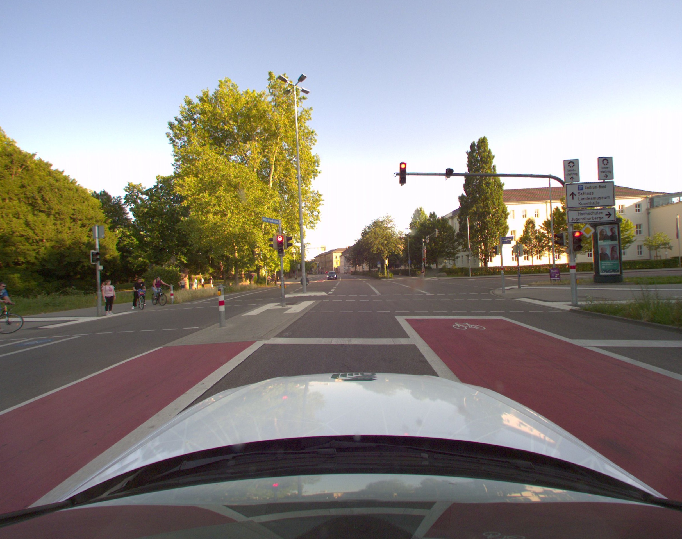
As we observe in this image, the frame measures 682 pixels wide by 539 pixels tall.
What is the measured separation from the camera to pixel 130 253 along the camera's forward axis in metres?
51.8

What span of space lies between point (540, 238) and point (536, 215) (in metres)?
14.7

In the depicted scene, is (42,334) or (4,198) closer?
(42,334)

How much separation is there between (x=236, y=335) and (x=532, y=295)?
1489cm

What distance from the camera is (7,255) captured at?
26.0 meters

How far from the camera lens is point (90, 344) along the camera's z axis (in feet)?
23.4

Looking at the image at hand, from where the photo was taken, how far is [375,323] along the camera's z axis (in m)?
7.86

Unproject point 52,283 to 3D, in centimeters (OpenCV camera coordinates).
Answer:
(-3006, 140, 2955)

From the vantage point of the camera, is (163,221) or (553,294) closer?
(553,294)

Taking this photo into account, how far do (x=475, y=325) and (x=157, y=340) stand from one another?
27.2ft

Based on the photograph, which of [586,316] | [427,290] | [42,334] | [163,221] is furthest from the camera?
[163,221]

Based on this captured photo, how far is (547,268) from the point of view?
37306 mm

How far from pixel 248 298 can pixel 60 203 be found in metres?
27.4

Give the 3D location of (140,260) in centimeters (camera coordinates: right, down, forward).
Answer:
(-2999, -137, 4187)

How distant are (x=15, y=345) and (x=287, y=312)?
750 cm

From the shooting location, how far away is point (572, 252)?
42715mm

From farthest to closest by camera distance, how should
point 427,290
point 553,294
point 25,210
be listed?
point 25,210
point 427,290
point 553,294

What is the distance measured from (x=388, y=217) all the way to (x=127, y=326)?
40228mm

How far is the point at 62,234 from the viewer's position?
2826 cm

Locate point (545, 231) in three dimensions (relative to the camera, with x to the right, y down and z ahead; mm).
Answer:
(33592, -6198, 43586)

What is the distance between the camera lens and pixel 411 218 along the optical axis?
5750 centimetres

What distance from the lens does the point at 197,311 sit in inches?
513

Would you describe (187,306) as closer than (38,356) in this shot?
No
